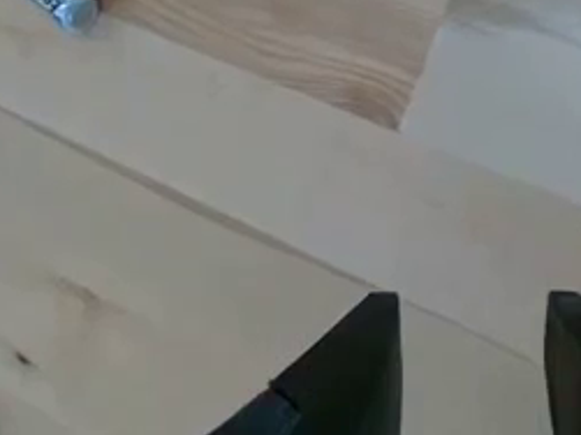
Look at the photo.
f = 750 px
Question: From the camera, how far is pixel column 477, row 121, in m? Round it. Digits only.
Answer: 0.20

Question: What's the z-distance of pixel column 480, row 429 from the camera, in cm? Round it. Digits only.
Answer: 20

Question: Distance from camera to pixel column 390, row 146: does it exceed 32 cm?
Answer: Nope.

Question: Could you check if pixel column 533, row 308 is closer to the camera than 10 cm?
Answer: Nope.

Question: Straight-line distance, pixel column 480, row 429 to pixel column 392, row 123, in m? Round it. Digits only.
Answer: 0.09

